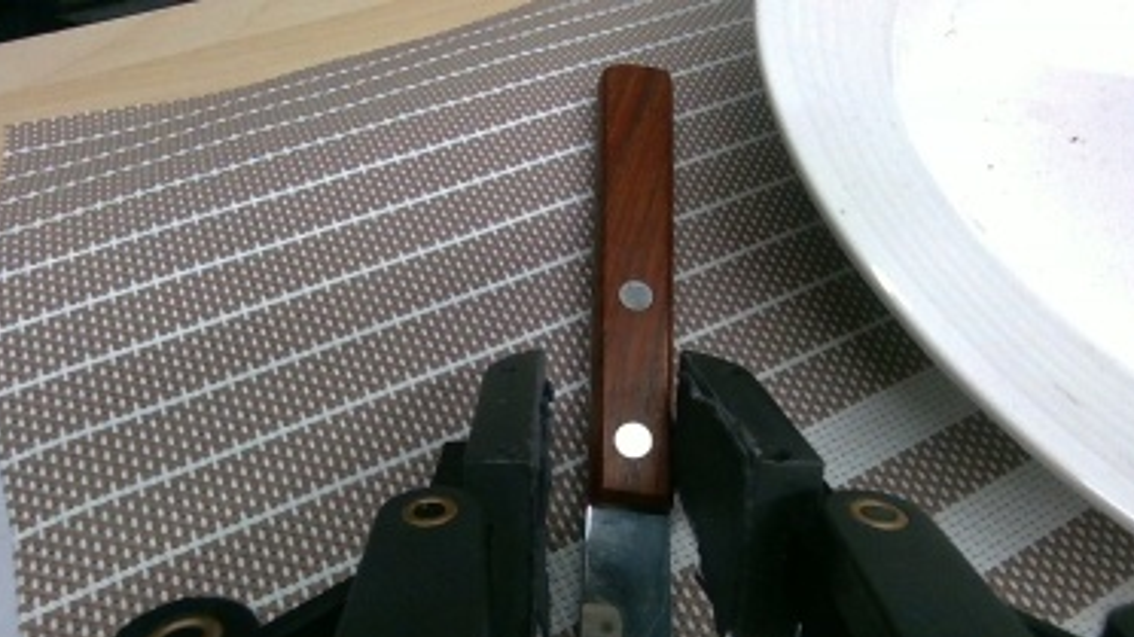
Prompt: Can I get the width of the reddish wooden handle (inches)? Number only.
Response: 0.4

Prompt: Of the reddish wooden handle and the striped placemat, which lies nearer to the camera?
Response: reddish wooden handle

